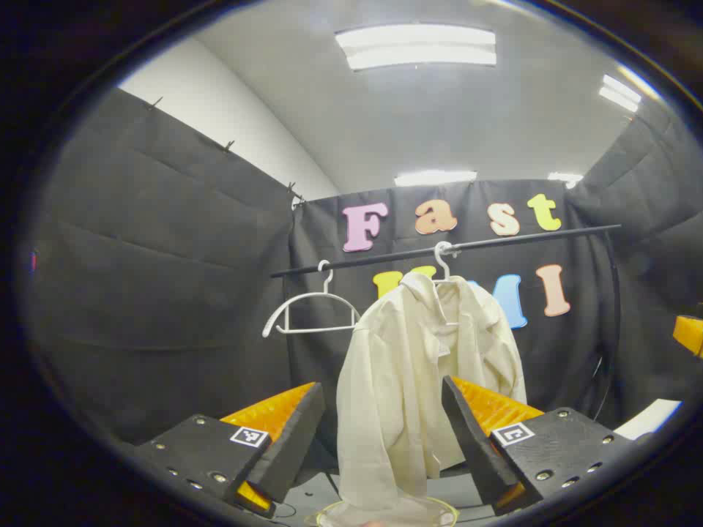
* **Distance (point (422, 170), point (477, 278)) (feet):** 8
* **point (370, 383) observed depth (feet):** 1
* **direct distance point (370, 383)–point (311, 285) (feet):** 3
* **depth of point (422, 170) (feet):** 10
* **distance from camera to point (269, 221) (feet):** 4
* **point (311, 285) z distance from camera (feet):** 4
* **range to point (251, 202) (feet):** 4
